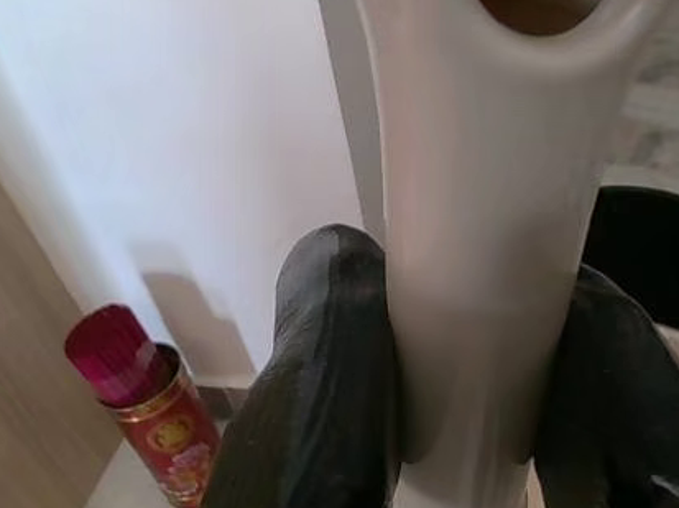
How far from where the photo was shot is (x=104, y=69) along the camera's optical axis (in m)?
0.73

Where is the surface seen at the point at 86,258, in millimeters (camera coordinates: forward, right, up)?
(937, -338, -6)

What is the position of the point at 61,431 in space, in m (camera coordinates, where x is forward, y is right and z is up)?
(0.974, -0.382, -0.246)

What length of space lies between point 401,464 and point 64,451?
3.291 feet

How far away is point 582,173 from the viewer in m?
0.06

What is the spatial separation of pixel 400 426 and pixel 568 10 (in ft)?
0.17

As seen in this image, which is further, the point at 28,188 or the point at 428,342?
the point at 28,188

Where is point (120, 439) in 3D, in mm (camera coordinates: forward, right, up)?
(1089, -338, -290)

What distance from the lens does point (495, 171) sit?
59 millimetres

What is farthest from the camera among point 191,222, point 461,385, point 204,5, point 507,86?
point 191,222

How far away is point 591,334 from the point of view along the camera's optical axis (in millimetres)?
73

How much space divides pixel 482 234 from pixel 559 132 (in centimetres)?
1.2

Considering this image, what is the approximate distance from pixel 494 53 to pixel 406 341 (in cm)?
3.5

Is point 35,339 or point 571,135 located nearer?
point 571,135

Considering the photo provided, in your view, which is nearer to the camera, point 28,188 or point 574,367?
point 574,367

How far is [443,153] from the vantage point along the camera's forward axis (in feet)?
0.20

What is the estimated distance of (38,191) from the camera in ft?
2.89

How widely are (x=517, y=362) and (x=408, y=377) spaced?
1.4cm

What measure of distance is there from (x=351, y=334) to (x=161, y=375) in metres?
0.84

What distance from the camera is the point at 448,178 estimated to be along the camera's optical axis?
0.06 meters

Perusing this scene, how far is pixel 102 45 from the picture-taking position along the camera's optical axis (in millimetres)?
711

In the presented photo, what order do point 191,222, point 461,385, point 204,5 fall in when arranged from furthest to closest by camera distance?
point 191,222 → point 204,5 → point 461,385

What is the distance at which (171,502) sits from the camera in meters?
0.98
